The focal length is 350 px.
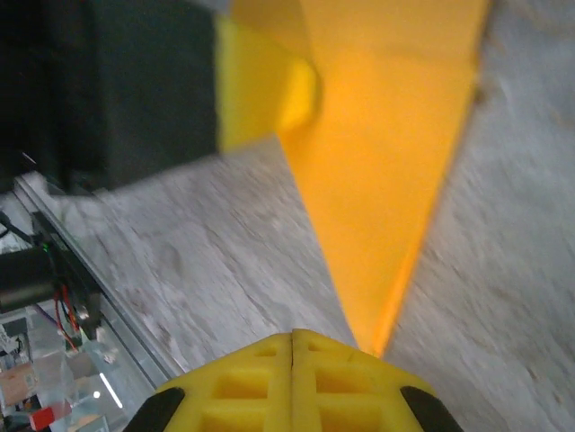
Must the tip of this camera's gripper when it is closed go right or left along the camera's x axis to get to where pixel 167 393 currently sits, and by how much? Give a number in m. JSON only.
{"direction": "left", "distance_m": 0.023}

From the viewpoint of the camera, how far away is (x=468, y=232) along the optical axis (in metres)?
0.094

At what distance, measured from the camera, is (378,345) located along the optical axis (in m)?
0.120

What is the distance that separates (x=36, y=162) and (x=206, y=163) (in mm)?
79

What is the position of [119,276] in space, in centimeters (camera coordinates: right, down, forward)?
(-14.0, 5.0, 28.8)

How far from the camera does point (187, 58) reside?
89 millimetres

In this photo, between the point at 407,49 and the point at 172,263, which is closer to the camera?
the point at 407,49

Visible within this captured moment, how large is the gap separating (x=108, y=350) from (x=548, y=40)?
15.69 inches

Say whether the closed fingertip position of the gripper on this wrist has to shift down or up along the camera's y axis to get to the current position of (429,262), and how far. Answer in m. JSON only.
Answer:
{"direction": "up", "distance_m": 0.022}

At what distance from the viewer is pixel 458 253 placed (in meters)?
0.097

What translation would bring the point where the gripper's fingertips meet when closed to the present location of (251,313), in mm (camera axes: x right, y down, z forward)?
(-19, 12, 76)

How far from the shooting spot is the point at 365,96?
10.6 cm

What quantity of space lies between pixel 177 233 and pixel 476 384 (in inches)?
6.47

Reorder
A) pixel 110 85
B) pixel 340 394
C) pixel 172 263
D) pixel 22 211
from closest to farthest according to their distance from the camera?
pixel 340 394
pixel 110 85
pixel 172 263
pixel 22 211

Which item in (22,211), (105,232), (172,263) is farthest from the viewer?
(22,211)

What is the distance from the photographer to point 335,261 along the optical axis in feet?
0.417

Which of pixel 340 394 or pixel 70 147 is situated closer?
pixel 340 394

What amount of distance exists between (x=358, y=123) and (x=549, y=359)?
8.1 centimetres

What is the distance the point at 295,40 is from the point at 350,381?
0.107m

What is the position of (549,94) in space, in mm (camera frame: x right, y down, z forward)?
(57, -27, 77)

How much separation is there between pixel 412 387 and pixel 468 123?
6.5 cm

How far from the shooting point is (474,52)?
8.5 cm

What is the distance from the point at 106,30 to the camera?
0.086 m

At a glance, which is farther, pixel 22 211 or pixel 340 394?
pixel 22 211

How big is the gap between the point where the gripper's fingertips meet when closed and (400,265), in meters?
0.042

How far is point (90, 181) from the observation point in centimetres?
10.3

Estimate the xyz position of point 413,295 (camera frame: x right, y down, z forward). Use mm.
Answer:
(39, 25, 108)
